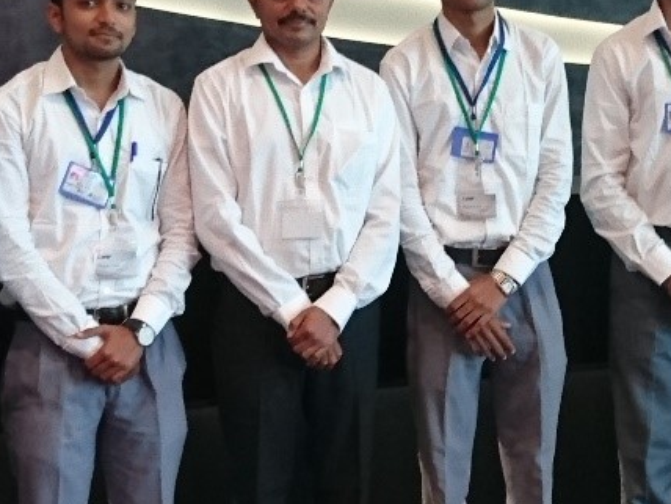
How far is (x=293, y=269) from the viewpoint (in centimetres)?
343

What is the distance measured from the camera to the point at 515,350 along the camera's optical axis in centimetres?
365

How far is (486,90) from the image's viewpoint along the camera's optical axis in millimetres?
3607

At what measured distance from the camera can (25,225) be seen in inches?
132

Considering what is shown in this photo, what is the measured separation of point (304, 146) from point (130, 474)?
0.84m

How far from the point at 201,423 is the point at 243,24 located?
1.38 metres

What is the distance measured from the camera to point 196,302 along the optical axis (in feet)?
12.6

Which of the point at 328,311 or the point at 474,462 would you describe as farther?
the point at 474,462

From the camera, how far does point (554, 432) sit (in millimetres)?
3719

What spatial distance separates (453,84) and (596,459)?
1293 mm

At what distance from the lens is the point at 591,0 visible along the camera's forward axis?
4906 millimetres

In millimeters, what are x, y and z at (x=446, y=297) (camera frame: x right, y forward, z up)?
(265, 3563, -109)

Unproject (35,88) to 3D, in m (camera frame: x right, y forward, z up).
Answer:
(-0.66, 3.39, 0.36)

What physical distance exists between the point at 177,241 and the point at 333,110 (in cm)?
46

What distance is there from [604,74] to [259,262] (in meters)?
1.04

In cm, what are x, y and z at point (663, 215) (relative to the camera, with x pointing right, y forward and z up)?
(82, 368, 9)

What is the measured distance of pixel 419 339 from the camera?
3655 mm

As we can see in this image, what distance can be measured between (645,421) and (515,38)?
101 centimetres

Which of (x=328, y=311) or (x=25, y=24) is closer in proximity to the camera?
(x=328, y=311)

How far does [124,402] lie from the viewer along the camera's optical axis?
11.4 ft
